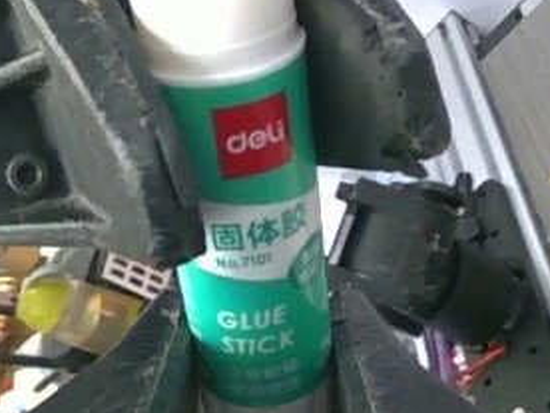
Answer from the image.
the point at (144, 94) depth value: 3.2 inches
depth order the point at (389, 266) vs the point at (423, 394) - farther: the point at (389, 266)
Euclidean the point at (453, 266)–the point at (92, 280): 20.2 inches
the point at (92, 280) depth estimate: 36.7 inches
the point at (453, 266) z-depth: 20.6 inches
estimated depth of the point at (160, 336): 4.4 inches
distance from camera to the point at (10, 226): 5.4 inches
